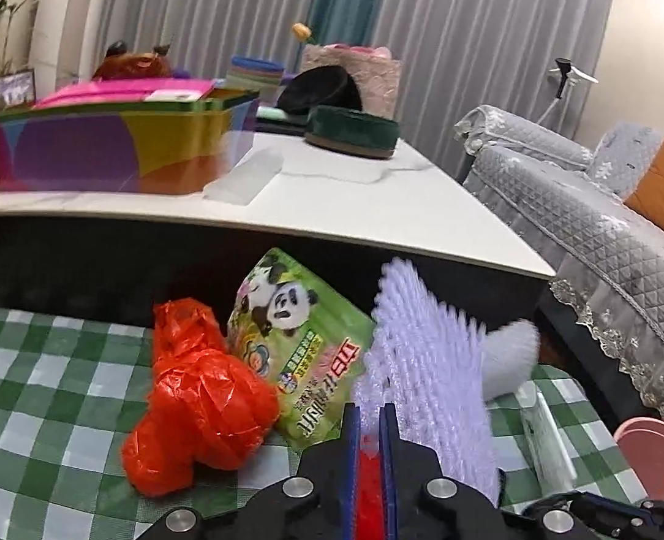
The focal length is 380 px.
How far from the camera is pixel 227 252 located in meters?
0.258

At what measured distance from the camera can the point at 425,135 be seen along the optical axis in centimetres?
203.0

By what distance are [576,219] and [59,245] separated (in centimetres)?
108.9

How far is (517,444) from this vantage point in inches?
9.38

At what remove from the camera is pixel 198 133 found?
0.258 meters

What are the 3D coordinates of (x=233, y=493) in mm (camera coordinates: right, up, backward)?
(-59, -121, -179)

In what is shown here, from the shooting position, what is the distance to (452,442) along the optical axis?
0.134 meters

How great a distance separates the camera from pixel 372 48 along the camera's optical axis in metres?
1.775

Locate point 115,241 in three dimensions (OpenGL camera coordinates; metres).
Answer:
(-0.160, 0.026, -0.246)

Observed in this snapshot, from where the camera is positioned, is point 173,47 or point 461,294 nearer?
point 461,294

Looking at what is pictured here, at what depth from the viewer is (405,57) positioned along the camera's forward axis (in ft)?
5.942

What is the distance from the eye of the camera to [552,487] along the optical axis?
192 millimetres

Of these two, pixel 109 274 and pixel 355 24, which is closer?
pixel 109 274

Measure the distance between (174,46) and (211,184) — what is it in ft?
6.462

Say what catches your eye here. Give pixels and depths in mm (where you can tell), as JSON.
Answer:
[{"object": "red bag", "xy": [199, 399], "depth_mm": 160}, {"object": "white desk", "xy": [309, 208], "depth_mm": 294}, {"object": "purple foam net", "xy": [425, 362]}, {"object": "checked tablecloth", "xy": [3, 410]}]

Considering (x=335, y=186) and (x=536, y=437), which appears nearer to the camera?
(x=536, y=437)

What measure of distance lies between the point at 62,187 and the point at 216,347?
20.3 cm

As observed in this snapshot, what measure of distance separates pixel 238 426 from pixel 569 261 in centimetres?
99.4
